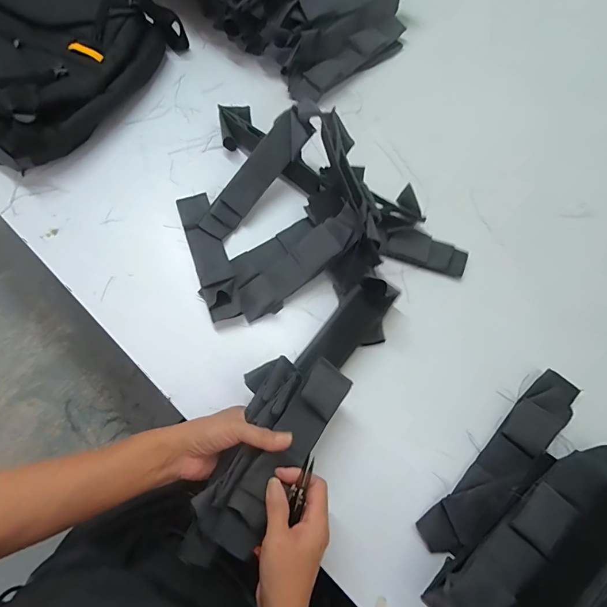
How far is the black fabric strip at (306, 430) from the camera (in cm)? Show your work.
Edges: (325, 358), (212, 542)
Real size ≈ 21.1 cm
Size in pixels = √((325 - 212)² + (542 - 358)²) = 216 px
Focal length ≈ 370 px
Distance from the camera = focal length × real size / size in pixels = 370 × 21.1 / 216 = 36.1 cm
